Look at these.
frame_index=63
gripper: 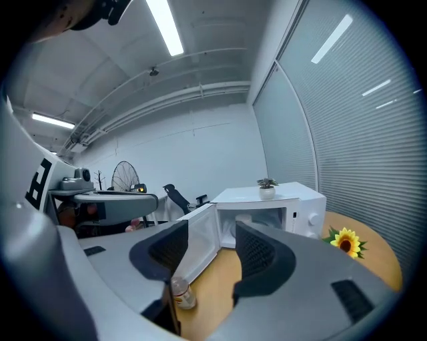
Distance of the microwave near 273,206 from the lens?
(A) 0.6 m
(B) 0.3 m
(B)
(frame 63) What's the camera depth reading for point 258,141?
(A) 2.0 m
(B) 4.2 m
(A)
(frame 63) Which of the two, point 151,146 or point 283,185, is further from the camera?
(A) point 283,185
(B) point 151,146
(B)
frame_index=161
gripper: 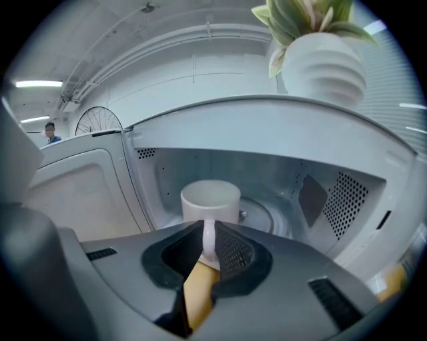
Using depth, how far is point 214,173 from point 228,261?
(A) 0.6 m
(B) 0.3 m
(B)
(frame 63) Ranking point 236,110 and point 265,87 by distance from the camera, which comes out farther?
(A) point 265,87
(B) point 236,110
(B)
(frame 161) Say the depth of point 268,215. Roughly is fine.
0.2 m
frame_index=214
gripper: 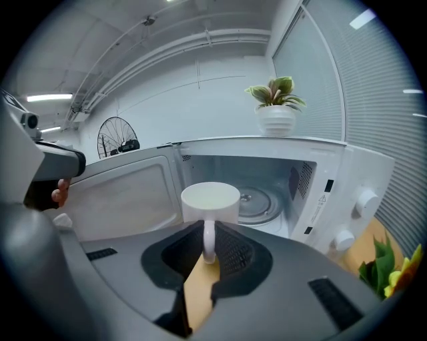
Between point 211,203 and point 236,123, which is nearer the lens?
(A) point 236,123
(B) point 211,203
(B)
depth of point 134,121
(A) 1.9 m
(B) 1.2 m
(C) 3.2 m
(A)
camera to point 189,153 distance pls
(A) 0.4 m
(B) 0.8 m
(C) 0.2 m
(C)
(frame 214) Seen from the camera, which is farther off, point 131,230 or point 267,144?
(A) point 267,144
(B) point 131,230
(B)
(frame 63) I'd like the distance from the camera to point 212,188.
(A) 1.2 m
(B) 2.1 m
(B)
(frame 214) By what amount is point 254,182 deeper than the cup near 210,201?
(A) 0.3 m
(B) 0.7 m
(A)
